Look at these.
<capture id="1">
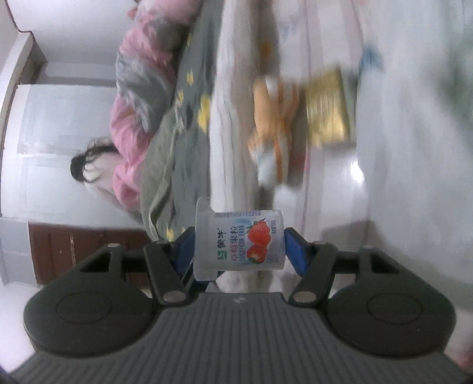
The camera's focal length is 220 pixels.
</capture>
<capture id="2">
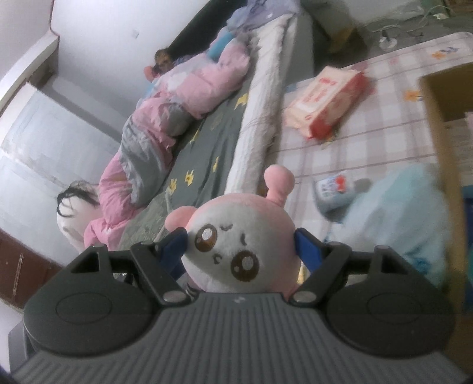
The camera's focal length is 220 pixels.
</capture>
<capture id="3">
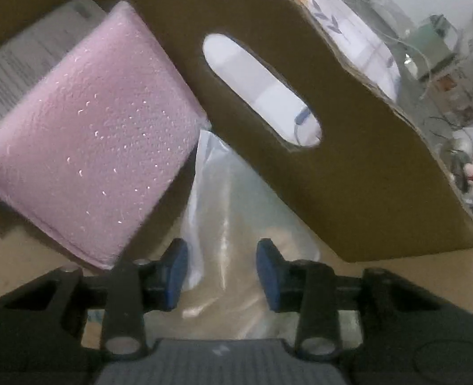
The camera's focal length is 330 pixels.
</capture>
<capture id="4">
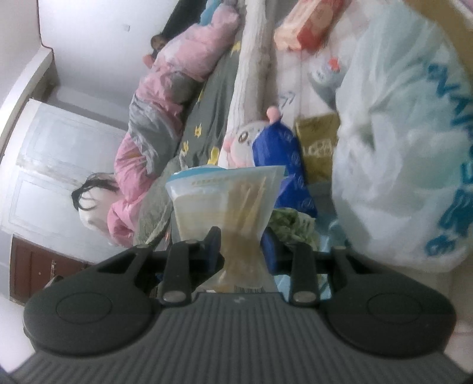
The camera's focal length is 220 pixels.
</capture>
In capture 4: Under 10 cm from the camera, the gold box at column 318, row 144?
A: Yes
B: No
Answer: B
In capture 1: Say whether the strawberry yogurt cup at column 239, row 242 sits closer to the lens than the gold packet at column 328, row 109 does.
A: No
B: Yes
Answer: B
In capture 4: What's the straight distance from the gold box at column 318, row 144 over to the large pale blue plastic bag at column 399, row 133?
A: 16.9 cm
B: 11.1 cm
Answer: B
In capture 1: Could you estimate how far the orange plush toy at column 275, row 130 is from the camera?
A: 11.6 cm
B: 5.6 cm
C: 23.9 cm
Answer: C
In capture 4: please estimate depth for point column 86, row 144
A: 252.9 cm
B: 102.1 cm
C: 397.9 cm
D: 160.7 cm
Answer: A
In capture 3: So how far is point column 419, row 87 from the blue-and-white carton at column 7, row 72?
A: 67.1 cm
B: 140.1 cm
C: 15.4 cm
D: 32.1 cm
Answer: B
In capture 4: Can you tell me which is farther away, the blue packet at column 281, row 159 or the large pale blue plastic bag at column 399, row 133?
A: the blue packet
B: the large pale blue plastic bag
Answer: A
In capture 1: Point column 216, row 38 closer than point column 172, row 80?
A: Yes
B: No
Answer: A
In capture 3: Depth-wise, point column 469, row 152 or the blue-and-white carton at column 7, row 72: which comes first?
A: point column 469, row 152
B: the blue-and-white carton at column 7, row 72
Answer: B
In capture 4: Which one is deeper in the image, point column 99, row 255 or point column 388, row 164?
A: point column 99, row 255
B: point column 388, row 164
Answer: A
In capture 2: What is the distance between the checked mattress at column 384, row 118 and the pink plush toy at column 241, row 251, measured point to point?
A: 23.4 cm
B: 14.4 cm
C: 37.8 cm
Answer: C
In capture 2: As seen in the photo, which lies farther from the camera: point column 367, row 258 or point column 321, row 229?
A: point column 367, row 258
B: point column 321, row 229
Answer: B
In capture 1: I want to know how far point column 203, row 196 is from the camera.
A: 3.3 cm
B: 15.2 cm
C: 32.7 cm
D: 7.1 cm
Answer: C
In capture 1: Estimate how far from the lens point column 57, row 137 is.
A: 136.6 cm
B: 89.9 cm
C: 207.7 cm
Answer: C
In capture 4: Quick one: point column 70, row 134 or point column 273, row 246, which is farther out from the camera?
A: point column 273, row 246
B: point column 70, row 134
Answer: B
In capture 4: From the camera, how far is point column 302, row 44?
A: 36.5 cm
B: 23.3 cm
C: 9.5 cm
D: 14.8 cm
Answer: A
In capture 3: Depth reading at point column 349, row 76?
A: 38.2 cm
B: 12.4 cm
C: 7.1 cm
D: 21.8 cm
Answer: B
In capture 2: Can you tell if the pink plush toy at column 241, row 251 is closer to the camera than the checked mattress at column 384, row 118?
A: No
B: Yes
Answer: B
